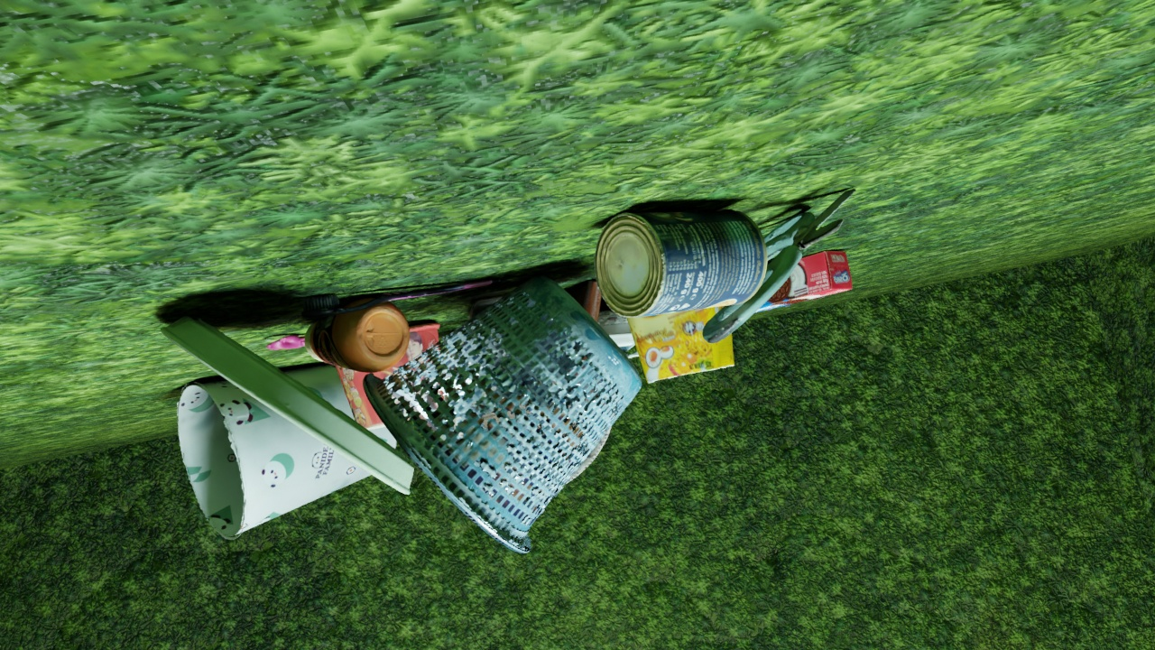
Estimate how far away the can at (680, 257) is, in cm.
61.2
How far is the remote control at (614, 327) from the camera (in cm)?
102.5
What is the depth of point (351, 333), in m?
0.73
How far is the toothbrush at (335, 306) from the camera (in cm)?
71.7
